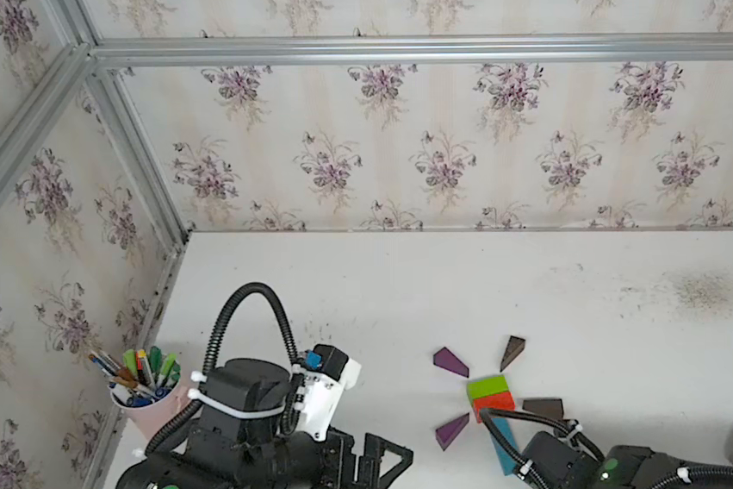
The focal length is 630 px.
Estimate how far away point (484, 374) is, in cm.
101.3
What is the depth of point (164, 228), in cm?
120.3
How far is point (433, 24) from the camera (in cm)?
96.7
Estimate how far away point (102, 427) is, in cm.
100.9
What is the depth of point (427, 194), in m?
1.21
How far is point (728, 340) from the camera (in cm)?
107.3
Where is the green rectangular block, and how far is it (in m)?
(487, 386), 0.999 m
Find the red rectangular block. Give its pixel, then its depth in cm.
(479, 388), 100.5 cm
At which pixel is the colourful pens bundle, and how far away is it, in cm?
(139, 377), 90.2 cm
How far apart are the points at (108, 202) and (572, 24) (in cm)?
80.0
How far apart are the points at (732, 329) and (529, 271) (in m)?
0.37
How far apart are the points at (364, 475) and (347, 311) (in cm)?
54.3
